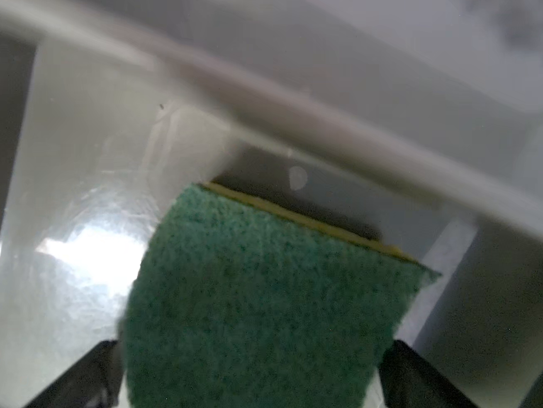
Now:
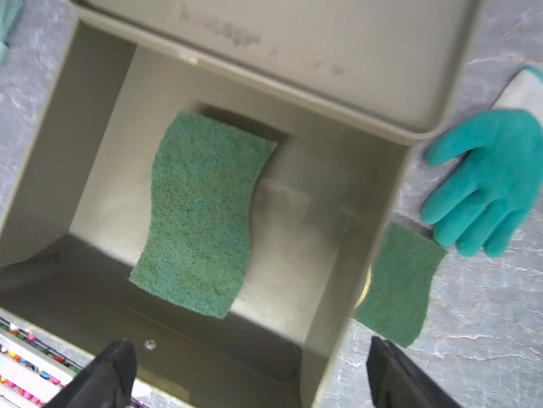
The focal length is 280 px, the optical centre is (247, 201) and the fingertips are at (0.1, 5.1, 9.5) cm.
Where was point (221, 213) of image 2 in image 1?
out of view
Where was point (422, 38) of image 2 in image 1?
out of view
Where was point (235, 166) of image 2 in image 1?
[337, 334]
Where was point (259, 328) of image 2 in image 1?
out of view
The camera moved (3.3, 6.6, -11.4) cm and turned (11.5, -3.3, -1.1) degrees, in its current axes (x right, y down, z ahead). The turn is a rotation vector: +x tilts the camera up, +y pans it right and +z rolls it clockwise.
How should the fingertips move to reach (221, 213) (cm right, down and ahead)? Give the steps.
In image 1: out of view, so can't triangulate
Estimated depth: about 17.5 cm
Right of the camera = (x - centre x) * depth / focal length = (221 - 247) * 17.5 / 280 = -1.6 cm
Down from the camera = (y - centre y) * depth / focal length = (213 - 201) * 17.5 / 280 = 0.8 cm
Offset = (right, down, depth) - fingertips = (-1.6, 0.8, 17.5) - (0.1, 5.1, 9.5) = (-1.7, -4.3, 8.0) cm
If I closed now, would that point be between the fingertips? no
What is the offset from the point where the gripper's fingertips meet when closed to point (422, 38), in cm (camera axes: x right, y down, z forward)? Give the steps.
In image 1: out of view, so can't triangulate
Estimated depth: about 13.6 cm
Right of the camera: about 8.5 cm
Down from the camera: about -7.4 cm
Offset = (right, down, depth) - fingertips = (8.5, -7.4, 13.6) - (0.1, 5.1, 9.5) = (8.4, -12.5, 4.1) cm
If I closed now, would that point be between the fingertips? no
